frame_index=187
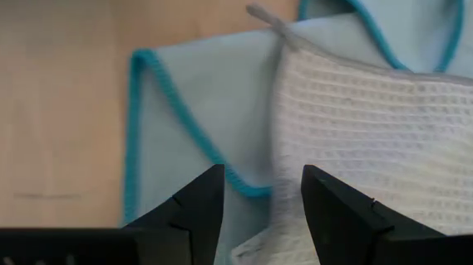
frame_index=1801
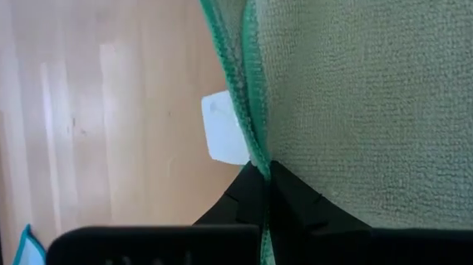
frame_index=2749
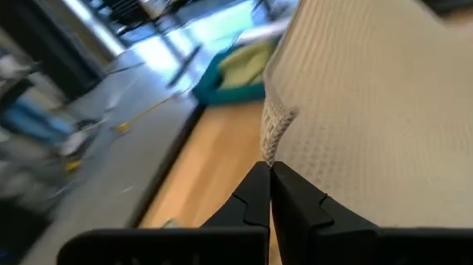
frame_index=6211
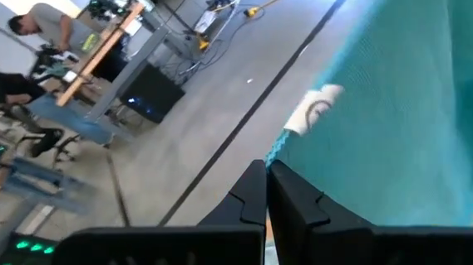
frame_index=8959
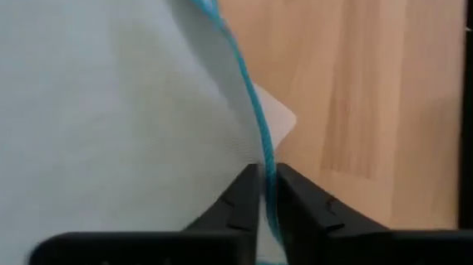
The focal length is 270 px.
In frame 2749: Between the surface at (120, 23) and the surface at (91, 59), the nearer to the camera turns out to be the surface at (120, 23).
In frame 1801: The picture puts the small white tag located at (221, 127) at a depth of 5.7 inches.
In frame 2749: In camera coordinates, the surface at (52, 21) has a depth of 158.3 inches.
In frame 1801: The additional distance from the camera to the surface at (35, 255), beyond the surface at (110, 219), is 2.8 inches.
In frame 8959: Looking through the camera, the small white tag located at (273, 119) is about 6.1 inches away.
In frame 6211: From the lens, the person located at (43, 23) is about 102.4 inches away.
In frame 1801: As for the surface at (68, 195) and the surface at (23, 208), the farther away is the surface at (23, 208).
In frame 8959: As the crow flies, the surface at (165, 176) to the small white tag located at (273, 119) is 2.6 inches.
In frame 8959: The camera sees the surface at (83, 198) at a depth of 5.2 inches.
